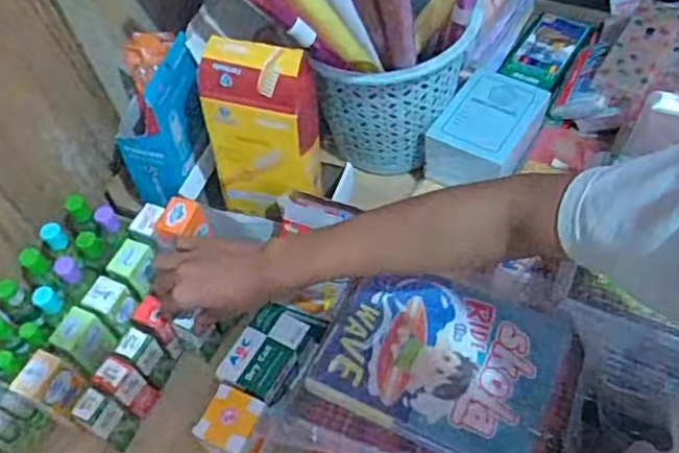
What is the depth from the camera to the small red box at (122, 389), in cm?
68.5
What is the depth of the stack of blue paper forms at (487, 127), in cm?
84.2
